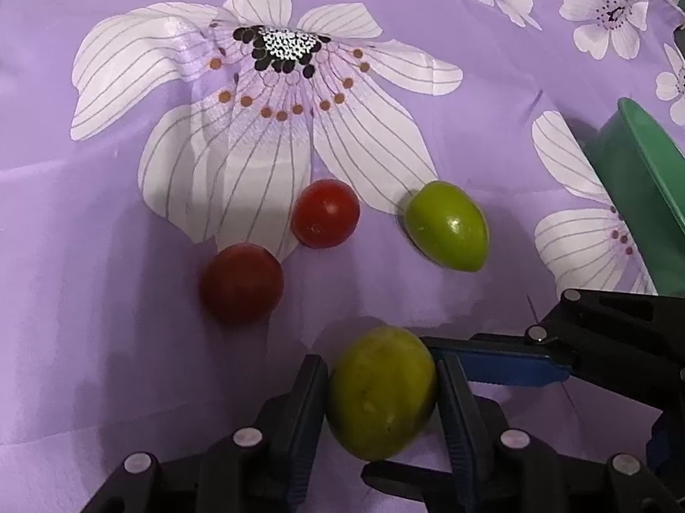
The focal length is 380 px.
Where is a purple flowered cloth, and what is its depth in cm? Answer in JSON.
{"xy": [134, 62], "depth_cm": 11.6}
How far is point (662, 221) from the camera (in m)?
0.209
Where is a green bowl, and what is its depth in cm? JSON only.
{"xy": [660, 197], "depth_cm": 20.5}
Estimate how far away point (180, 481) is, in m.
0.064
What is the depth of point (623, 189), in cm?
23.5
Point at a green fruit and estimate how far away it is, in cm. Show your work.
Position in the image: (383, 382)
Opposite edges: (338, 362), (424, 424)
Apparent size = √((424 - 338)² + (424 - 362)²) = 106 px
True size ≈ 3.1 cm
Distance = focal length · true size / apparent size = 380 · 3.1 / 106 = 11.1 cm
